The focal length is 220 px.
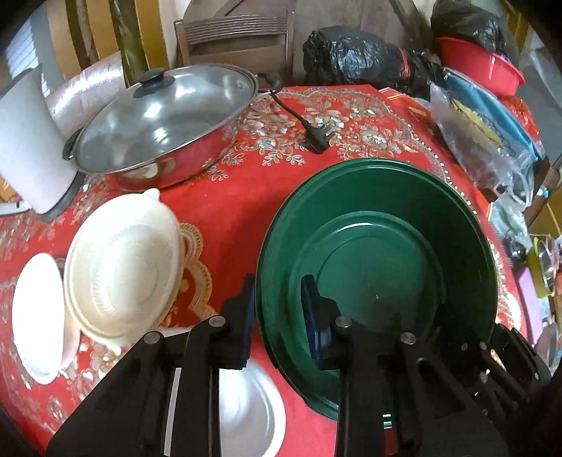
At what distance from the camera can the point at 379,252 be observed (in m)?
0.168

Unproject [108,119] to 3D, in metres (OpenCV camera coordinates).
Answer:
(-0.266, -0.174, 0.226)

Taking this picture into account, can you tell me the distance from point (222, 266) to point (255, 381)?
4.47 inches

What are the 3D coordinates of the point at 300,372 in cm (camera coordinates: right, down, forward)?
(1.0, 6.8, 8.8)

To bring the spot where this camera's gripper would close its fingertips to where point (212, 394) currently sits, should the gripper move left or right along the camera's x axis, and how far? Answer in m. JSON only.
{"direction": "left", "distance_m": 0.019}

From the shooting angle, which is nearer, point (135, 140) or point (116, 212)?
point (116, 212)

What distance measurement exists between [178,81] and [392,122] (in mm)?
394

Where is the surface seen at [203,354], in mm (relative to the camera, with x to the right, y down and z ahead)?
(-25, 41, 60)

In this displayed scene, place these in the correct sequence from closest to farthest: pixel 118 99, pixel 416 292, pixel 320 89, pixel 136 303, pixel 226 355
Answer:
pixel 226 355 → pixel 416 292 → pixel 136 303 → pixel 118 99 → pixel 320 89

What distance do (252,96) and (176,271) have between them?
196 millimetres

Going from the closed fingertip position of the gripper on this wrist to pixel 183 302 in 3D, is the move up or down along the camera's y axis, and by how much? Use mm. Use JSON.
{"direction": "down", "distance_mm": 33}

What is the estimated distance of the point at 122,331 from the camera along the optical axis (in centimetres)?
14.3

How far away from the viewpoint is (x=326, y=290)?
15.4 cm

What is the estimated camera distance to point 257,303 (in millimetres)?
103

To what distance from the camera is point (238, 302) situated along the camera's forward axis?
0.092 metres

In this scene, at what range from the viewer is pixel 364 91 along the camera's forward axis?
0.409m

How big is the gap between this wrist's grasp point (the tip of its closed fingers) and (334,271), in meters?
0.052

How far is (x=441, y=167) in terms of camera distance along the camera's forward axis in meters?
0.300

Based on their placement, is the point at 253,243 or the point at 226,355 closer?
the point at 226,355

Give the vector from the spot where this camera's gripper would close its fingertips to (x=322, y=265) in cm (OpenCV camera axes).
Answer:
(3.3, -0.9, 2.8)

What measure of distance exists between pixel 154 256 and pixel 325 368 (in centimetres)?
20.1

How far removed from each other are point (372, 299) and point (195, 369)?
0.140 meters

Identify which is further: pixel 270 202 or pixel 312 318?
pixel 270 202

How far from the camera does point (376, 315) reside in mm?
146

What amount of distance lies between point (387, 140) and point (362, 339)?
0.353 metres

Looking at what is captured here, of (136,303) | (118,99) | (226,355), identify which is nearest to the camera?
(226,355)

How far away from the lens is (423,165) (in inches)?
11.62
